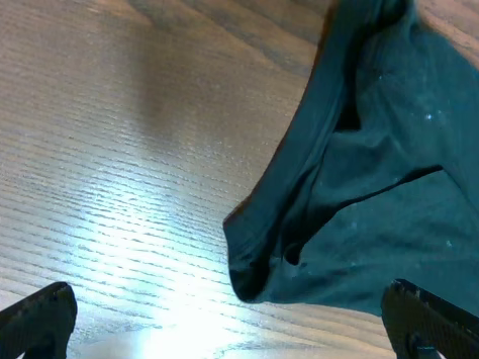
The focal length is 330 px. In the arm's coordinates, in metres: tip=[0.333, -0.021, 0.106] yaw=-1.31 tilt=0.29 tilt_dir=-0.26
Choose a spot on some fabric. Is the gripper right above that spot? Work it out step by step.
Fabric: pixel (401, 193)
Spot straight below the gripper: (201, 198)
Offset right in the picture ≈ 0.138 m
Offset up in the picture ≈ 0.000 m
Picture right, in the arm's axes = (cos(yaw), sin(yaw)) = (cos(-1.31), sin(-1.31)) = (0.258, -0.966)
Picture up, in the arm's axes = (-sin(yaw), cos(yaw)) = (0.966, 0.258)
Move = offset right · picture right + offset up · picture up = 0.138 · (0.258, -0.966) + 0.000 · (0.966, 0.258) = (0.036, -0.133) m
Goal = tip + move = (0.333, -0.021) + (0.036, -0.133) = (0.369, -0.154) m
Length of the move = √(0.036² + (-0.133)²) = 0.138 m
Lined up (within 0.02 m)? 0.138 ≥ 0.02, so no
